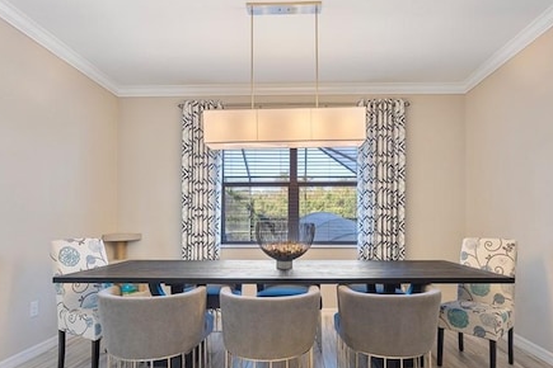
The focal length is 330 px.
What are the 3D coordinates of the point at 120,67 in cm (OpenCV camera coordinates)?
(-167, -122, 378)

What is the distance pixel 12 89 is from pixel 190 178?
178 centimetres

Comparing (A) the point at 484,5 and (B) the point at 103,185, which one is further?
(B) the point at 103,185

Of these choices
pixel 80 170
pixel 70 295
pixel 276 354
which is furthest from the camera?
pixel 80 170

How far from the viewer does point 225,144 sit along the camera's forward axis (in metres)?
2.75

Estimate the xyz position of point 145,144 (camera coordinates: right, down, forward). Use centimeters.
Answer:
(-163, -47, 429)

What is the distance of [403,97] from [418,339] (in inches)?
125

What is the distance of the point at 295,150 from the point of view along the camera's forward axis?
425 centimetres

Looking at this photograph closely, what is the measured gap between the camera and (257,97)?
13.9 ft

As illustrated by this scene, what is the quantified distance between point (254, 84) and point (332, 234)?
6.77 feet

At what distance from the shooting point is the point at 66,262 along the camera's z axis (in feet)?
8.41

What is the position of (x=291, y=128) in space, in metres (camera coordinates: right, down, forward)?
(0.13, -0.41, 2.60)

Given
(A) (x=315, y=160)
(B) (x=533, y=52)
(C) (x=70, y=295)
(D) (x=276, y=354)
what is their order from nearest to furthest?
(D) (x=276, y=354) < (C) (x=70, y=295) < (B) (x=533, y=52) < (A) (x=315, y=160)

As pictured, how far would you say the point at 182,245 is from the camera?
13.3ft

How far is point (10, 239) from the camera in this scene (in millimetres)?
2610

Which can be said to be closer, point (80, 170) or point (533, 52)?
point (533, 52)

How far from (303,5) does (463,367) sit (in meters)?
3.03

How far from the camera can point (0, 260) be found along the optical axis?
2498 mm

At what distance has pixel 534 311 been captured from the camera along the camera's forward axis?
2.60 m

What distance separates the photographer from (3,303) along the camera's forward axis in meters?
2.49

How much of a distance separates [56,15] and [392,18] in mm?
2689

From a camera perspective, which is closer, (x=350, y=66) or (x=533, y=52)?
(x=533, y=52)

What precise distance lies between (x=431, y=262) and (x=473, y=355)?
0.89 metres
